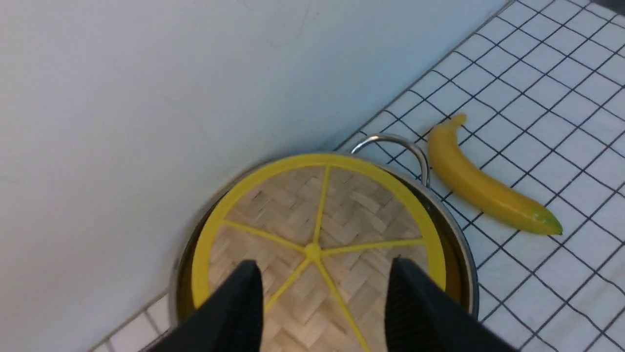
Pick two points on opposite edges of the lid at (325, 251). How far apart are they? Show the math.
Actual size ≈ 21.8 cm
Edges: (194, 253), (442, 251)
Size in pixels = √((442 - 194)² + (253 - 251)²) = 248 px
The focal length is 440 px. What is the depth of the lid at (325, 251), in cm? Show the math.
Depth = focal length × actual size / size in pixels = 440 × 21.8 / 248 = 38.7 cm
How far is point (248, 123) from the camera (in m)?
0.39
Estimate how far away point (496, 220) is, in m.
0.49
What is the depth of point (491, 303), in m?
0.44
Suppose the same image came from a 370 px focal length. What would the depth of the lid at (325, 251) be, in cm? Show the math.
Depth = focal length × actual size / size in pixels = 370 × 21.8 / 248 = 32.5 cm
